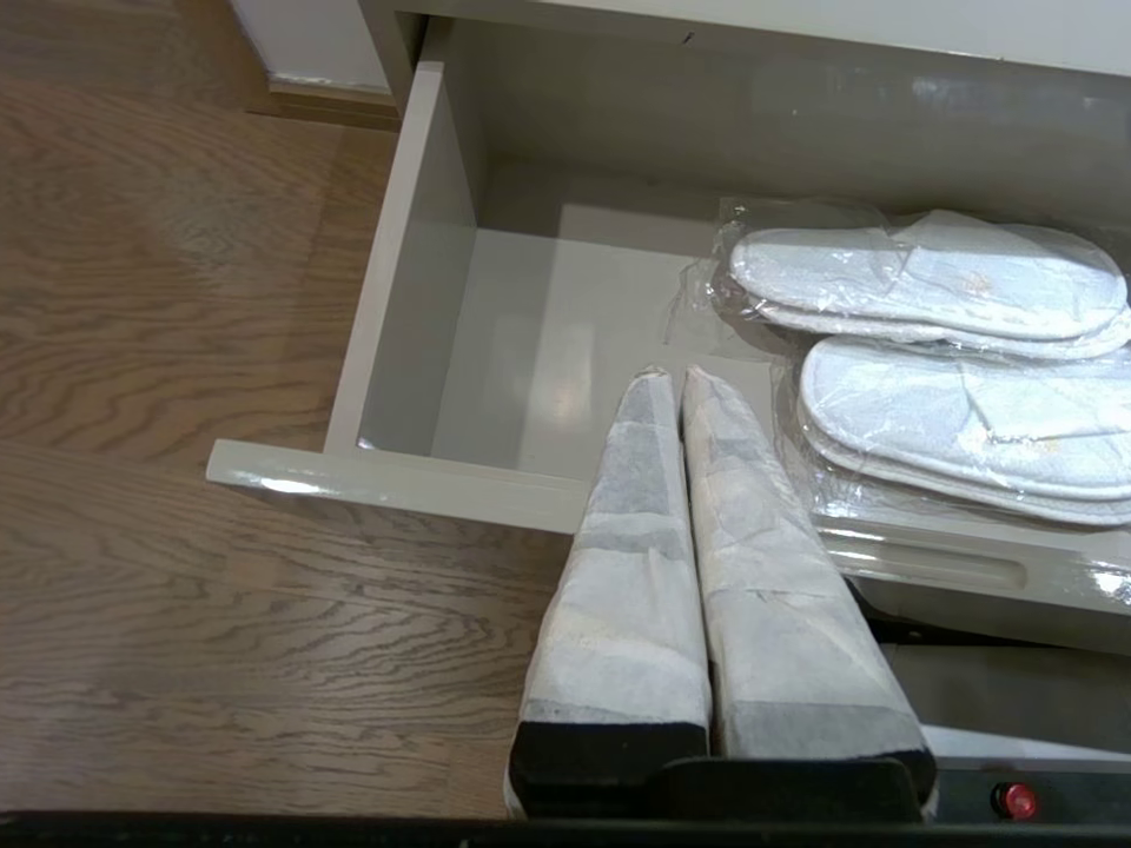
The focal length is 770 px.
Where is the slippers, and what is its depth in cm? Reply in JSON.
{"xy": [977, 364], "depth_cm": 52.8}
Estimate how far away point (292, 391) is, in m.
0.983
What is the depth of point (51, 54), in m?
1.122
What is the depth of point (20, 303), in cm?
101.2
